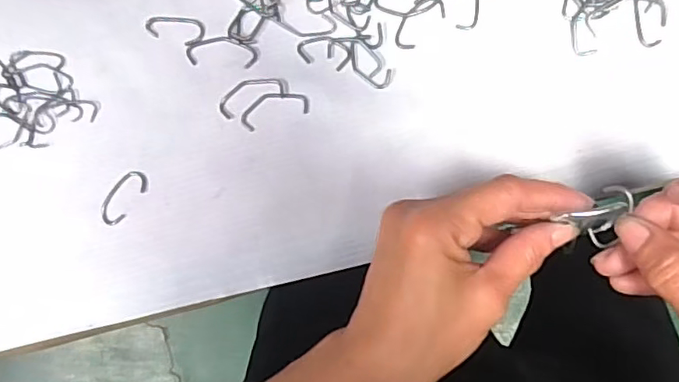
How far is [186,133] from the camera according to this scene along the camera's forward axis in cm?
32.5

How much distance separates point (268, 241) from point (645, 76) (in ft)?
0.757

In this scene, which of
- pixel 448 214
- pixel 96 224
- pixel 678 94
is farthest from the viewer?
pixel 96 224

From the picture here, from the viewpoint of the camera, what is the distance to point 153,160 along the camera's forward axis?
0.327 metres

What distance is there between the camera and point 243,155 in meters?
0.320

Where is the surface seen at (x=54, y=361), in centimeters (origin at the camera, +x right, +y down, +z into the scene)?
(-59.3, 35.4, 116.4)

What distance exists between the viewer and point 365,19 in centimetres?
32.1

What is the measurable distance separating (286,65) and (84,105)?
12.6cm

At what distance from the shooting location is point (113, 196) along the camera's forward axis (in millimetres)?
328

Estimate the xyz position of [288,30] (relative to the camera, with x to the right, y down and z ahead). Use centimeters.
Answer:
(-3.0, -9.5, 32.5)

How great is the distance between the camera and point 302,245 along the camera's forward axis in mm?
315

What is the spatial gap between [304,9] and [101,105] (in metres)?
0.135

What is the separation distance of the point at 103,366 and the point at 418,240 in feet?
3.538

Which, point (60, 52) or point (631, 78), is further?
point (60, 52)

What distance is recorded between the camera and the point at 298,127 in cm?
31.7

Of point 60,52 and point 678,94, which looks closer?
point 678,94

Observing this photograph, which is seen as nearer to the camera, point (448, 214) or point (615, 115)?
point (448, 214)

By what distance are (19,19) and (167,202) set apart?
14.5 cm

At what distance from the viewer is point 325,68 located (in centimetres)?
31.9

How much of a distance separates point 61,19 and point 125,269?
15.5cm

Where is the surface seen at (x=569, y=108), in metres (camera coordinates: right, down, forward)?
(0.129, -0.046, 0.307)

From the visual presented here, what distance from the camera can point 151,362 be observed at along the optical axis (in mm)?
1135

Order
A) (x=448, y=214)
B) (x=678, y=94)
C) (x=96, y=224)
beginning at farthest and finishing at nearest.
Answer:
(x=96, y=224) → (x=678, y=94) → (x=448, y=214)
